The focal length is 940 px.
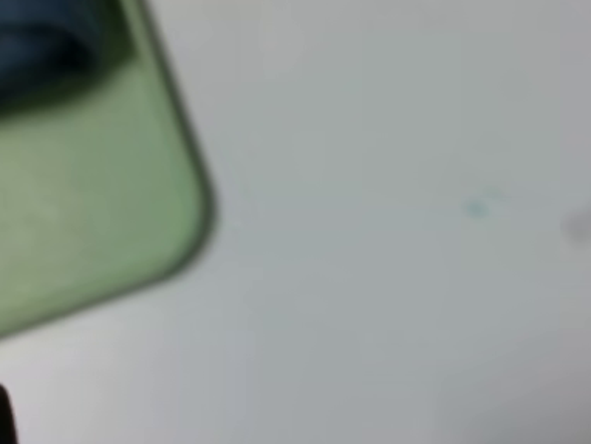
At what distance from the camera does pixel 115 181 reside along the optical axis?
0.419 m

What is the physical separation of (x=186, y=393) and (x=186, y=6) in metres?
0.174

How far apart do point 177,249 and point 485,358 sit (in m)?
0.142

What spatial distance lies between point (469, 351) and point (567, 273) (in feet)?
0.186

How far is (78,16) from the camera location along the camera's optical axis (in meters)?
0.402

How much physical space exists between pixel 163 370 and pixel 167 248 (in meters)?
0.052

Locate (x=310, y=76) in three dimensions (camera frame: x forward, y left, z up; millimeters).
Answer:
(429, -7, 66)

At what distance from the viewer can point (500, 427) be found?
1.330ft

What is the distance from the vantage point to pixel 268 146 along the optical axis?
16.71 inches

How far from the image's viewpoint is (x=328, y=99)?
1.402ft

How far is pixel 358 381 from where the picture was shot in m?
0.409

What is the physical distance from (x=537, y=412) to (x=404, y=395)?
0.058m

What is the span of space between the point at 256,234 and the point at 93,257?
0.229ft

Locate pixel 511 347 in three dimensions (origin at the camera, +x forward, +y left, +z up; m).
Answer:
(0.410, -0.095, -0.055)

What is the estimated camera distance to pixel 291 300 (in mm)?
414

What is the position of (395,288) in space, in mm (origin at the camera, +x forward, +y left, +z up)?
(414, -44, -29)

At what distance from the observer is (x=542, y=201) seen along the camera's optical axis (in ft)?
1.376

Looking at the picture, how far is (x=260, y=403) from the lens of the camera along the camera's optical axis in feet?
1.337
